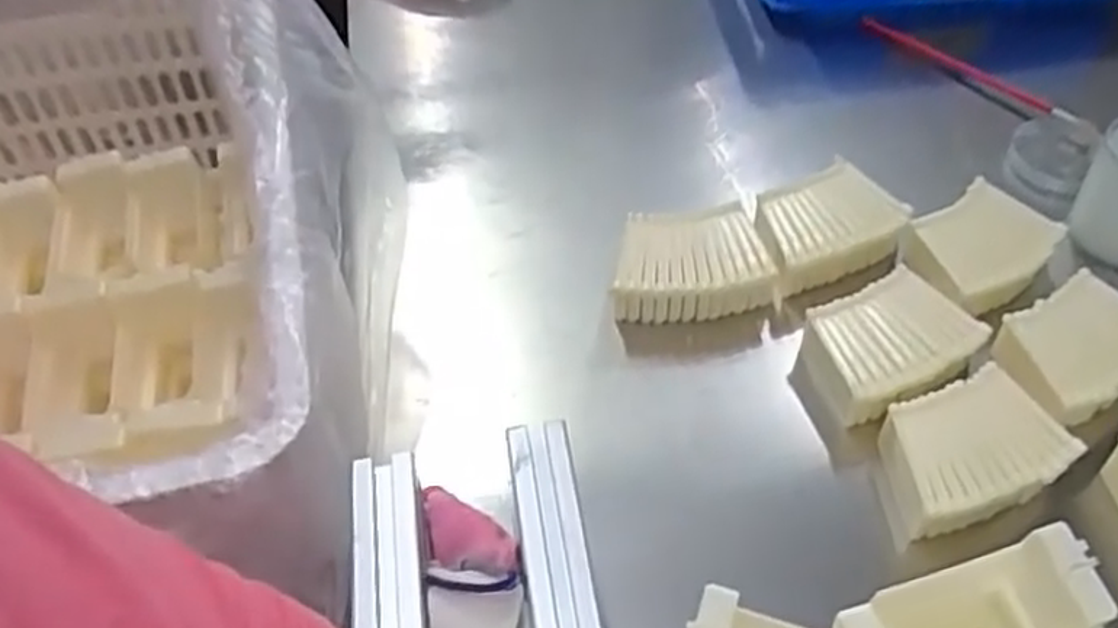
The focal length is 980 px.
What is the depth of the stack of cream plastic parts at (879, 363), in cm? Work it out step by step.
Opposite edges: (833, 457), (985, 323)
Physical span ≈ 14.0 cm
Span in pixels = √((985 − 833)² + (457 − 323)²) = 203 px
Depth = focal length × physical span ÷ span in pixels = 980 × 14.0 ÷ 203 = 67.6 cm
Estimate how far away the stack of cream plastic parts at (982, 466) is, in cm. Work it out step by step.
Opposite edges: (892, 531), (1085, 444)
Physical span ≈ 13.2 cm
Span in pixels = √((1085 − 892)² + (531 − 444)²) = 212 px
Depth = focal length × physical span ÷ span in pixels = 980 × 13.2 ÷ 212 = 61.0 cm
